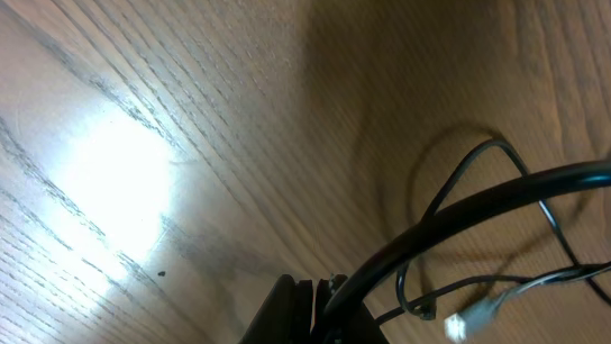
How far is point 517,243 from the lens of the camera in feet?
0.843

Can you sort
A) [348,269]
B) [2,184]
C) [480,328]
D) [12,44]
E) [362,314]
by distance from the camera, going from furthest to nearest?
[480,328]
[348,269]
[2,184]
[12,44]
[362,314]

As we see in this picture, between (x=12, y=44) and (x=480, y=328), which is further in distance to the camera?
(x=480, y=328)

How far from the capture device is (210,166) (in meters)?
0.204

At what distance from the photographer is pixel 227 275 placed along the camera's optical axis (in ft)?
0.753

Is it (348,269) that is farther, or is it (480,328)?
(480,328)

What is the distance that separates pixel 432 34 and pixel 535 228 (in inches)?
6.31

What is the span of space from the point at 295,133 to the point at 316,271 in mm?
94

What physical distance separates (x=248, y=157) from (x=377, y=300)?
0.137 metres

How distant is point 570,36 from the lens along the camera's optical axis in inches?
8.25

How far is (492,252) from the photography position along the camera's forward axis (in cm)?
25.6

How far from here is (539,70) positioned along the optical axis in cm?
21.4

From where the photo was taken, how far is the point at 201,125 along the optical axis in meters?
0.195

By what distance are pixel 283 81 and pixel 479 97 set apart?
0.117 meters

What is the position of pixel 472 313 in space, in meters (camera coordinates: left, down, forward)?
(-0.127, 0.107, 0.273)

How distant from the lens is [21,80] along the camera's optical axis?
175mm

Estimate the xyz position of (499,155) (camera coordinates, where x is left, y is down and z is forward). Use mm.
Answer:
(-124, -10, 230)

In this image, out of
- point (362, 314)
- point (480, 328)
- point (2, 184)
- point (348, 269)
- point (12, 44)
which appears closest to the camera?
point (362, 314)

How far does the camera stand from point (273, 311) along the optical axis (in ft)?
0.237

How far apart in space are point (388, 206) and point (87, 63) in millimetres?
182

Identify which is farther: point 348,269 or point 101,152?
point 348,269

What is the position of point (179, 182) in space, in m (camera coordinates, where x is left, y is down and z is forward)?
(0.070, 0.006, 0.204)

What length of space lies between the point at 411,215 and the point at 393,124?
0.206ft
